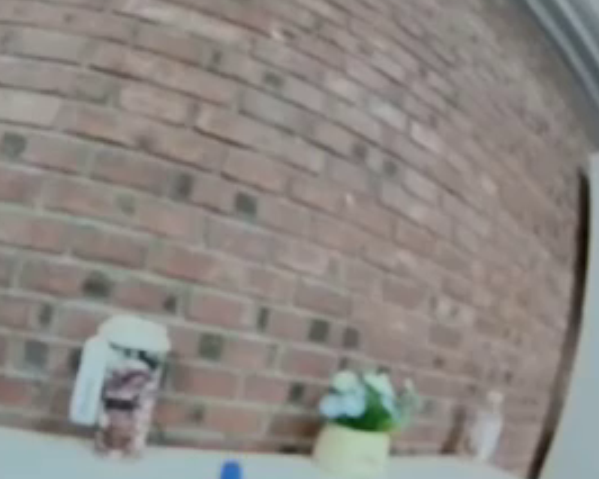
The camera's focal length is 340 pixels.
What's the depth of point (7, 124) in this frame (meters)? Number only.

0.38

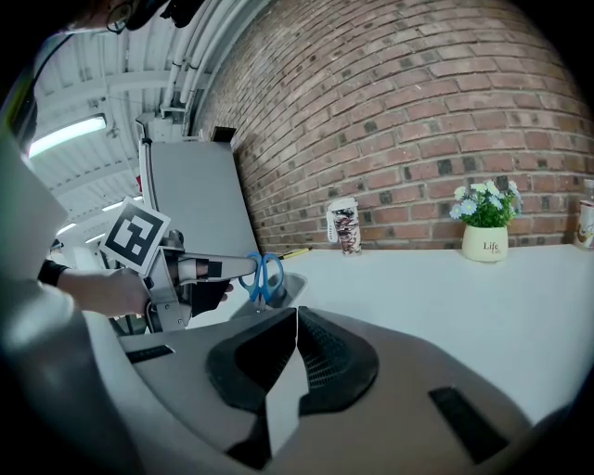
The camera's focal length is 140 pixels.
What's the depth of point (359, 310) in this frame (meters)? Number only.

0.22

